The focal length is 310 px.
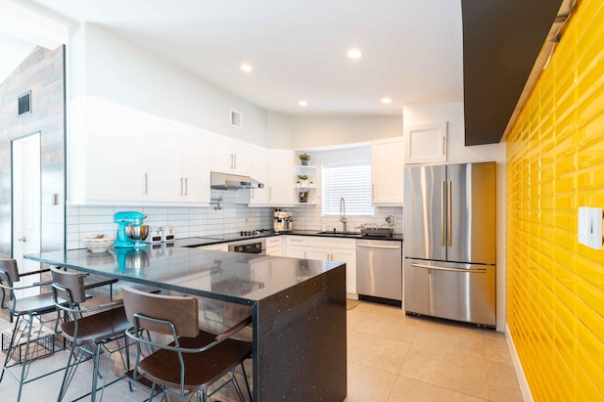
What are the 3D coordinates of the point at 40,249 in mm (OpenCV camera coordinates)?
(-2544, 478, 3047)

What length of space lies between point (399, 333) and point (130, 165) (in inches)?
123

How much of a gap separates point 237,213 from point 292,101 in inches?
71.1

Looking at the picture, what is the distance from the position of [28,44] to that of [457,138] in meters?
4.57

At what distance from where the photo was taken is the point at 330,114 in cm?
474

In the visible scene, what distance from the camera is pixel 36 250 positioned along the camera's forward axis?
327 centimetres

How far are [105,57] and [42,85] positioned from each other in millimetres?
804

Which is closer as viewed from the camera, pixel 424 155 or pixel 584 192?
pixel 584 192

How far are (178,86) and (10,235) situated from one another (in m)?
2.51

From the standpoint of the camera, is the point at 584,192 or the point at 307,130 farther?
the point at 307,130

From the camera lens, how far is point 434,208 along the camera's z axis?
136 inches

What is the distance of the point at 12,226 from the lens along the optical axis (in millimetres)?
3474

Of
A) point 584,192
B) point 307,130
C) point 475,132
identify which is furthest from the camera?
point 307,130

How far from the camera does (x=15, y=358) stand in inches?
105

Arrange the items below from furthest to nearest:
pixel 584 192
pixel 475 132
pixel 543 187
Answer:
pixel 475 132, pixel 543 187, pixel 584 192

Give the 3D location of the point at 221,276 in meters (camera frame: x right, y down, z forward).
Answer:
(-0.44, 0.42, 1.72)

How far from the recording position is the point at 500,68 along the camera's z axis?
158 centimetres

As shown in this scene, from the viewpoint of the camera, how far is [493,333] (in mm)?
3209

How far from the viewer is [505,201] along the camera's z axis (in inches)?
127

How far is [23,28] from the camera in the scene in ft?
8.38

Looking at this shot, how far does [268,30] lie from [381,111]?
230cm

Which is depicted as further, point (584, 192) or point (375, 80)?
point (375, 80)

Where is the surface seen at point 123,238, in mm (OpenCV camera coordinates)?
(-1725, 361, 3026)
